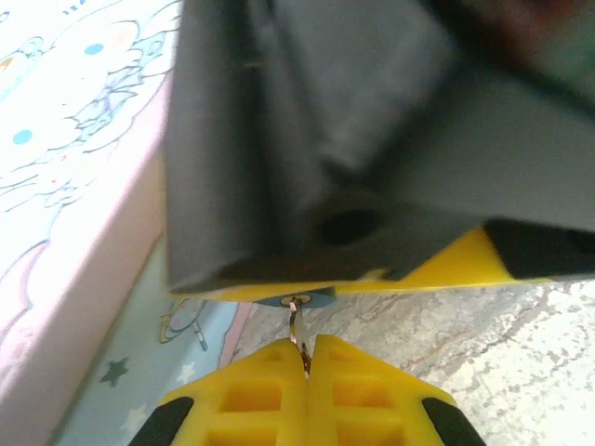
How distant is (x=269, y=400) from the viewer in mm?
73

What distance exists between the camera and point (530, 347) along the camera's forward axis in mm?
107

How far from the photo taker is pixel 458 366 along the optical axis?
0.109 meters

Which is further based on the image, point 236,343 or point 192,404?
point 236,343

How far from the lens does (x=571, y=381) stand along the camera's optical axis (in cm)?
10.0

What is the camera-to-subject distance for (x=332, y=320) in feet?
0.414

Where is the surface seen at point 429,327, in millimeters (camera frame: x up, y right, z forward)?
(-34, 43, 117)

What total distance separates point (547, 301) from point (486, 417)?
0.040 m

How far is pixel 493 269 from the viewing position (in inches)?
2.70

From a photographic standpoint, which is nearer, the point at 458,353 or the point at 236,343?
the point at 458,353

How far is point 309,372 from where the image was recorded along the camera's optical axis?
7.4 cm

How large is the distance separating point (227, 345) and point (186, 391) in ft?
0.216

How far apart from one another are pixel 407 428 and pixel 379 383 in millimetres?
14

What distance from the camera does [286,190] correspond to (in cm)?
3.8

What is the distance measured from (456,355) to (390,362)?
20 mm

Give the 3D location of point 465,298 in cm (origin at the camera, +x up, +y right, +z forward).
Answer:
(-2.5, 5.5, 11.8)

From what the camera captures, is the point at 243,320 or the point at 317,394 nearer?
the point at 317,394

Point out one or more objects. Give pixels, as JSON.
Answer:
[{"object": "thin key", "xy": [298, 328]}]
